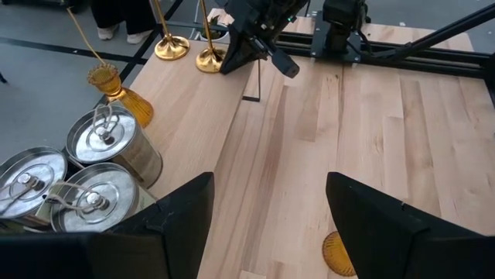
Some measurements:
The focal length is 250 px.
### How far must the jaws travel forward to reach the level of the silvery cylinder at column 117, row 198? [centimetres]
Around 9.9 cm to go.

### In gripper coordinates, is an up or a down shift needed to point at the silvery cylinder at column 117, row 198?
Shift down.

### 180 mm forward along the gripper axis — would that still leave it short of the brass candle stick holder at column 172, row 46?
Yes.

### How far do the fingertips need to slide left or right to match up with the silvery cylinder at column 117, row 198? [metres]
About 0.131 m to the left, I think.

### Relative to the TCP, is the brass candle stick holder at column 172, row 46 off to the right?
No.

